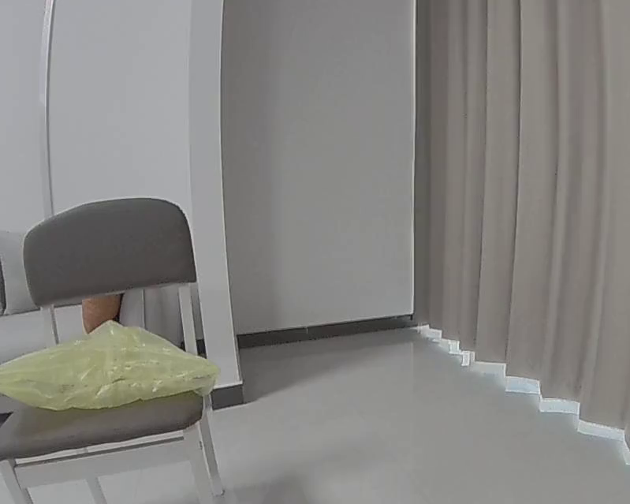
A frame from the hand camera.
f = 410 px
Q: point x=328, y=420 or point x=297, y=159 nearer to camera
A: Point x=328, y=420 is in front.
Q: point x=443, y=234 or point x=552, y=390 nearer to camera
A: Point x=552, y=390 is in front.
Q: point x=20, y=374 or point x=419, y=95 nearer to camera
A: Point x=20, y=374 is in front.
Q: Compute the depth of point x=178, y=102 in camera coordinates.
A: It's roughly 209 cm from the lens.
